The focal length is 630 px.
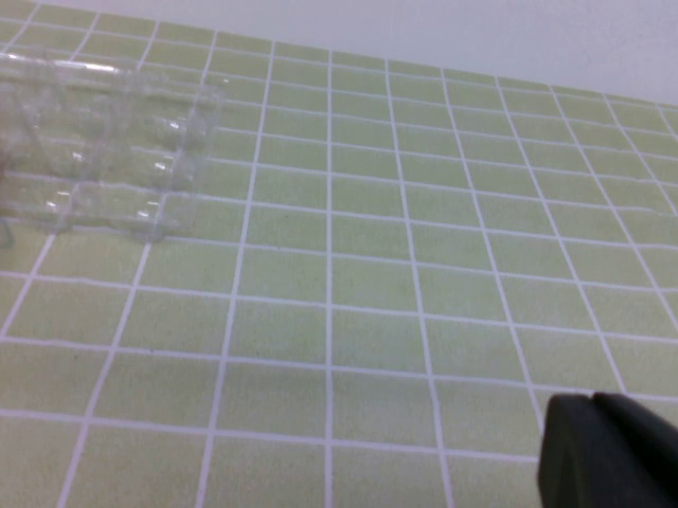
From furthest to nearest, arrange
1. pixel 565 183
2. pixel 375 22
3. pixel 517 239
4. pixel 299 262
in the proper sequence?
1. pixel 375 22
2. pixel 565 183
3. pixel 517 239
4. pixel 299 262

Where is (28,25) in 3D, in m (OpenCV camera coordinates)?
(-0.223, -0.175, 0.476)

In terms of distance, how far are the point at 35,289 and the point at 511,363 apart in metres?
0.227

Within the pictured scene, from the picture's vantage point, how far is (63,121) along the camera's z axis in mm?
393

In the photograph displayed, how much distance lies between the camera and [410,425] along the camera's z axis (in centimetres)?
27.6

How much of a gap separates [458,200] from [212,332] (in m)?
0.187

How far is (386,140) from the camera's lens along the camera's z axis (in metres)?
0.440

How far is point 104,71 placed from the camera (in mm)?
443

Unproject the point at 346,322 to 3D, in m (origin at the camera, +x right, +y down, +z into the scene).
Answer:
(0.008, 0.030, 0.313)

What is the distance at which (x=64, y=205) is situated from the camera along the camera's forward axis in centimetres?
34.0

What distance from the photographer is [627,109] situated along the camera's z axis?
1.752 ft

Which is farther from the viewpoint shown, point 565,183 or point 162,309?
point 565,183

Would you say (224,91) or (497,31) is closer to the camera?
(224,91)

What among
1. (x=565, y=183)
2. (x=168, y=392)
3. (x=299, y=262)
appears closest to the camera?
(x=168, y=392)

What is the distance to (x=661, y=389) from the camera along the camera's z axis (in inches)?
12.45

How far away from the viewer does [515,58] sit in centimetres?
53.0

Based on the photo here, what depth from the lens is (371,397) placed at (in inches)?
11.14

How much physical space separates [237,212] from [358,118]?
14.2 cm

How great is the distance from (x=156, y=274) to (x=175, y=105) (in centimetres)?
15.9

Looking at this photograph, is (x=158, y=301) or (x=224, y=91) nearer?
(x=158, y=301)

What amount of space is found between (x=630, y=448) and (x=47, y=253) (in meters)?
0.287

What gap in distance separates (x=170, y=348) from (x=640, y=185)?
0.346m

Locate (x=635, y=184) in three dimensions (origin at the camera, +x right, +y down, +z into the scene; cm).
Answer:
(21.4, -5.4, 45.1)
